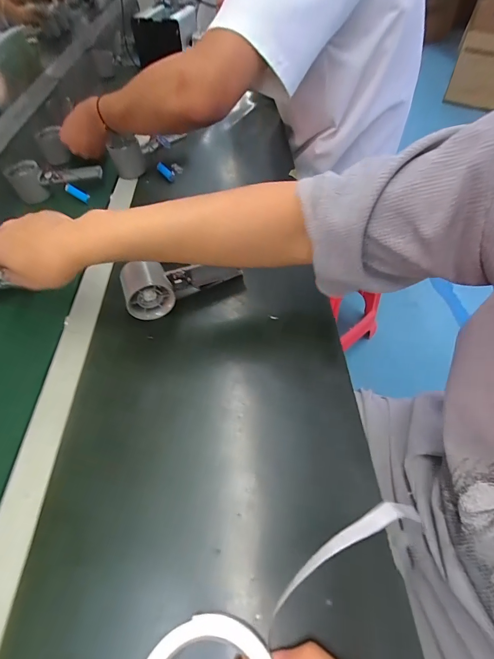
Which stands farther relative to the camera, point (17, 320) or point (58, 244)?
point (17, 320)

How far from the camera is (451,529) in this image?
1.052 feet

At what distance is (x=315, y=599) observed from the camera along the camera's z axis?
308 mm

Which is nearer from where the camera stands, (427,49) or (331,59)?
(331,59)

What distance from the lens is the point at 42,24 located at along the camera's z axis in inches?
45.57

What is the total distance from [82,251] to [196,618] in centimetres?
31.9

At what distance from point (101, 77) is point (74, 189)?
0.550 meters

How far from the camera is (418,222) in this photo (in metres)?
0.245

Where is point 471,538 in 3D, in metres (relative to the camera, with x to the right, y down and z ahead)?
(0.203, 0.189, 0.300)

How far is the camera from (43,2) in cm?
147.3

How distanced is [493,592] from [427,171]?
1.167ft

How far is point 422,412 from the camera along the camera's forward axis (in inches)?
17.59

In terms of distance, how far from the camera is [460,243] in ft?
0.759

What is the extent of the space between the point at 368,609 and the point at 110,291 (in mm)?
427

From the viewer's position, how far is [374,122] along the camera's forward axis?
608 mm

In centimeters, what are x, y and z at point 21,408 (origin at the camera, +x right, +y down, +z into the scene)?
(-36.2, 12.7, 53.0)

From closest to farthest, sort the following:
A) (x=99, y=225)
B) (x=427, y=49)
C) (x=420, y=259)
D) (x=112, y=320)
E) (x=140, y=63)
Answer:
(x=420, y=259) < (x=99, y=225) < (x=112, y=320) < (x=140, y=63) < (x=427, y=49)

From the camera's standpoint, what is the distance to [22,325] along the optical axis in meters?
0.523

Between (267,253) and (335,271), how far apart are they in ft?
0.270

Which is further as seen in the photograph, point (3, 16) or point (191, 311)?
point (3, 16)

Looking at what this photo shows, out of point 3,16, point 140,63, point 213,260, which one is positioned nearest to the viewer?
point 213,260

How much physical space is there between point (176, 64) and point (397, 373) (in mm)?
993

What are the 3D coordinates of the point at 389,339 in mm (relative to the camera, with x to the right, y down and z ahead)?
(448, 33, 1043)
